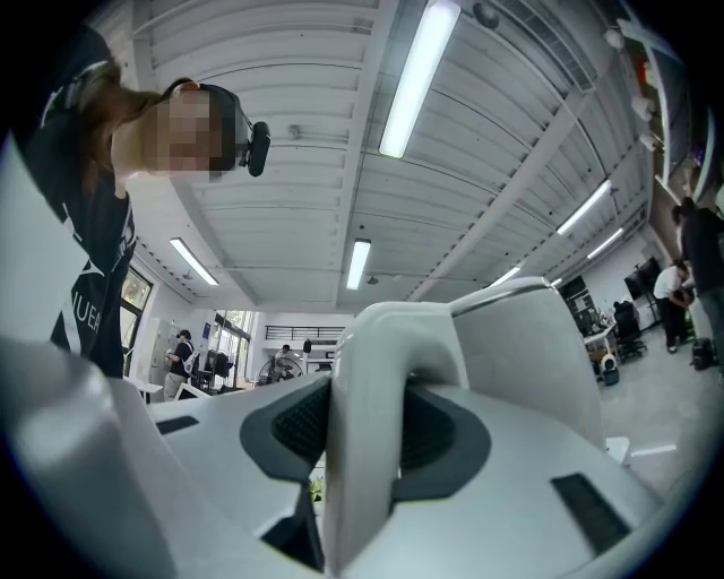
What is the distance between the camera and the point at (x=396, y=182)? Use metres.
1.68 m
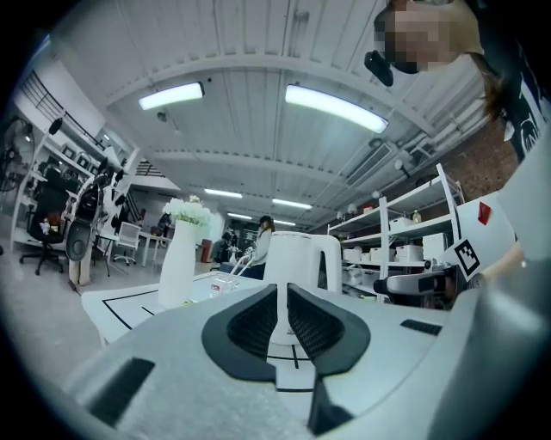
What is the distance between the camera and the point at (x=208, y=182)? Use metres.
3.93 m
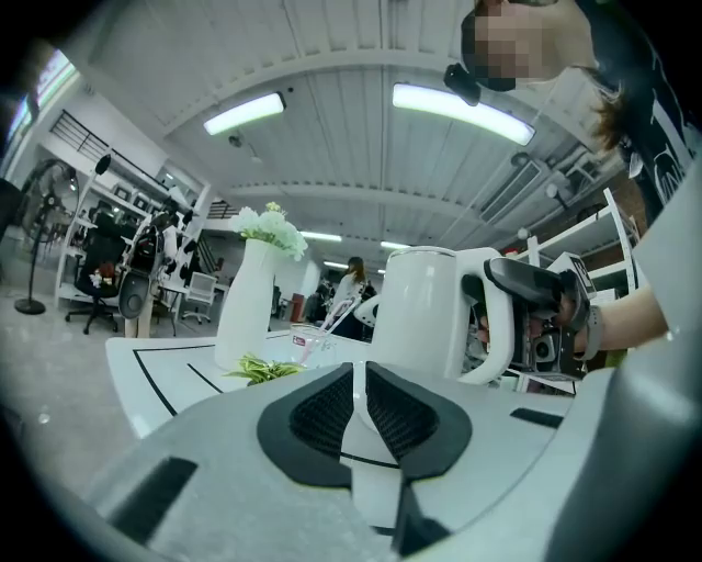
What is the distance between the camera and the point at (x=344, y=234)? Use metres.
4.36 m
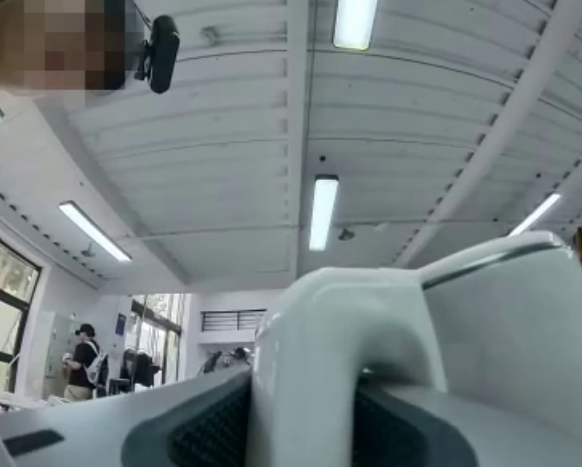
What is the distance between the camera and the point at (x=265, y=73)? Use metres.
1.54 m
